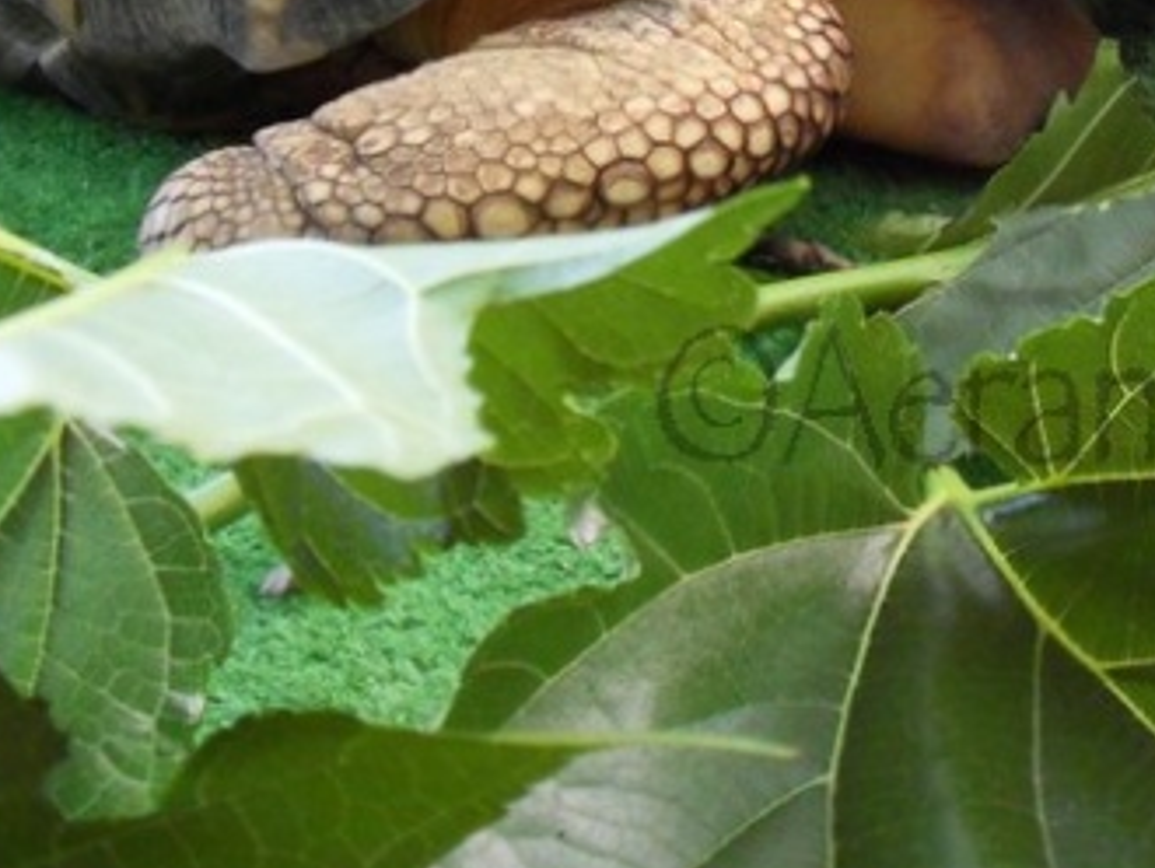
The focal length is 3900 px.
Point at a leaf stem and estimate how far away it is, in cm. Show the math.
Pixel: (768, 313)
Edge pixels: (194, 509), (985, 243)
Apparent size = sqrt((985 - 194)^2 + (509 - 243)^2) = 835 px
Real size: about 12.0 cm
Depth = focal length * real size / apparent size = 3900 * 12.0 / 835 = 56.0 cm
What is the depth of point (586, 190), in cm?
65.5
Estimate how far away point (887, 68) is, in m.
0.71
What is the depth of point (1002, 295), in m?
0.53
